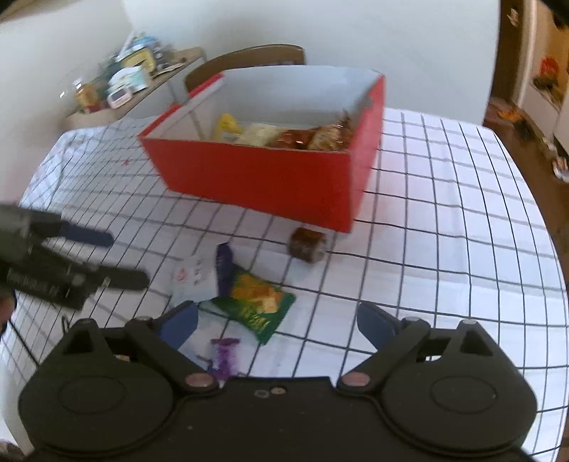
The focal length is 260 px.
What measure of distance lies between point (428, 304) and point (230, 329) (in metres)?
0.188

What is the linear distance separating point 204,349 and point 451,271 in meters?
0.256

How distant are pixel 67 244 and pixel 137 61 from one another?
0.872 m

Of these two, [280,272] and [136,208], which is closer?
[280,272]

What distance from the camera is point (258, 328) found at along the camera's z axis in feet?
0.740

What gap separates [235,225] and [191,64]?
3.228 ft

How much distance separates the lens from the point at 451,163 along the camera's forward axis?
0.312m

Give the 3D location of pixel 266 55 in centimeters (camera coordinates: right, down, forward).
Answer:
(-4.4, -67.5, 78.8)

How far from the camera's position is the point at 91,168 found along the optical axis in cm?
51.6

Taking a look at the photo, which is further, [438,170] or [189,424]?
[438,170]

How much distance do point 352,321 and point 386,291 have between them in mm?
44

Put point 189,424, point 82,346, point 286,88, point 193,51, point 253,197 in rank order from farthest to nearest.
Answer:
point 193,51 → point 286,88 → point 253,197 → point 82,346 → point 189,424

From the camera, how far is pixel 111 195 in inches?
16.48

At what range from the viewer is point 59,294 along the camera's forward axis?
0.350 feet

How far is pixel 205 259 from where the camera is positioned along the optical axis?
0.259 metres

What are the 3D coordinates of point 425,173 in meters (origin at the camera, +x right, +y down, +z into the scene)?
(0.199, -0.093, 0.309)

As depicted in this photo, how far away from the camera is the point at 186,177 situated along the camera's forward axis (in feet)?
1.048

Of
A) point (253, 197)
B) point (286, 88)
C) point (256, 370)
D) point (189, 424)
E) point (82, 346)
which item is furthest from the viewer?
point (286, 88)

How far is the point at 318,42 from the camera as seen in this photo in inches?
32.67

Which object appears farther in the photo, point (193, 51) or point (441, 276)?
point (193, 51)

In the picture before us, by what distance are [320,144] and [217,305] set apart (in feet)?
0.638

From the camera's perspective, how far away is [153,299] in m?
0.272

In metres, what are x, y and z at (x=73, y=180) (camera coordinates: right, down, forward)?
(-0.526, -0.159, 0.514)
